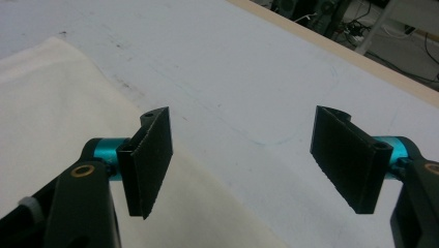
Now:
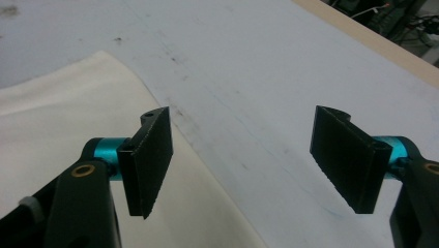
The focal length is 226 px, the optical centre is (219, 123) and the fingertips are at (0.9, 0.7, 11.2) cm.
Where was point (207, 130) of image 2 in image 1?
[151, 96]
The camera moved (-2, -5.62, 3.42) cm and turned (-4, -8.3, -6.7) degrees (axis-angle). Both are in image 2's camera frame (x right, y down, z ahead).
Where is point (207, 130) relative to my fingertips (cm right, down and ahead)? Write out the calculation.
In image 1: (151, 96)
Lens distortion: small
Corrected for the turn = (151, 96) rotated by (4, 8.3, 6.7) degrees = (189, 75)
Disparity in y = 75 − 130 = -55 px
Pixels from centre = 75 − 123 = -48 px
Depth = (focal length × move down − pixels from centre × move ahead) ÷ disparity = (226 × (-5.62) − (-48) × 3.42) ÷ (-55) = (-1270.12 − (-164.16)) ÷ (-55) = -1105.96 ÷ (-55) = 20.1 cm
Right of the camera = (x − centre x) × depth ÷ focal length = (207 − 219) × 20.1 ÷ 226 = -1.1 cm
Down from the camera = (y − centre y) × depth ÷ focal length = (130 − 123) × 20.1 ÷ 226 = 0.6 cm
From the fingertips = (right, down, depth) − fingertips = (-1.1, 0.6, 20.1) − (0.9, 0.7, 11.2) = (-2.0, -0.1, 8.9) cm
Between the fingers? no
